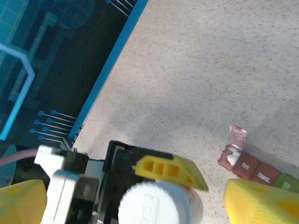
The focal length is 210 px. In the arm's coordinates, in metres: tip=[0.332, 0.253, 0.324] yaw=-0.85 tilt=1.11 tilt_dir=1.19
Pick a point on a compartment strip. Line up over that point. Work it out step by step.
Compartment strip: pixel (254, 166)
Going straight down, the gripper lands at: (282, 205)
Error right in the picture ≈ -0.016 m
Error up in the picture ≈ 0.056 m
Picture right, in the arm's axes = (cos(yaw), sin(yaw)) = (cos(-0.85), sin(-0.85)) = (0.660, -0.751)
Picture up, in the arm's axes = (-sin(yaw), cos(yaw)) = (0.751, 0.660)
Move = error right × picture right + error up × picture up = -0.016 × (0.660, -0.751) + 0.056 × (0.751, 0.660) = (0.031, 0.049) m
Target = tip + move = (0.332, 0.253) + (0.031, 0.049) = (0.363, 0.302) m
Length of the move = √(0.031² + 0.049²) = 0.058 m
Lined up before moving (within 0.02 m)? 0.058 ≥ 0.02, so no
